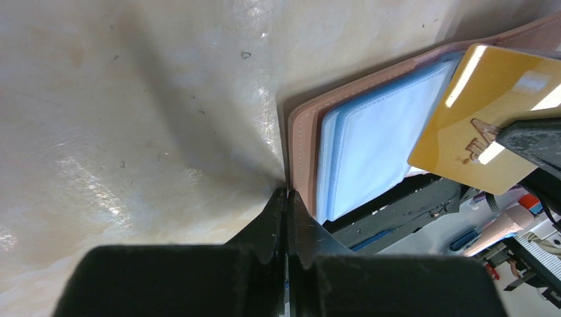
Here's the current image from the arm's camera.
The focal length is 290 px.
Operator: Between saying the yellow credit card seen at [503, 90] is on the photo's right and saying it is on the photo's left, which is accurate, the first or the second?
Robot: the first
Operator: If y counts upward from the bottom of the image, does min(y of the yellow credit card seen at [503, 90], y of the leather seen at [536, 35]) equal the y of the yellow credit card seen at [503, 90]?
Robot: yes
